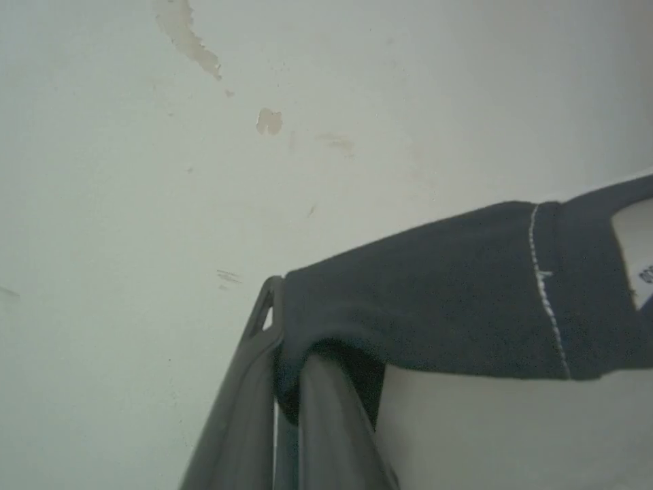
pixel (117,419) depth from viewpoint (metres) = 0.170
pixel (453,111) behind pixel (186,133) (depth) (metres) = 0.036
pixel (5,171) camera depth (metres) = 0.152
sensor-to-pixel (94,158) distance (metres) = 0.168
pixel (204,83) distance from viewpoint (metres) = 0.172
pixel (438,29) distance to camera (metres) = 0.202
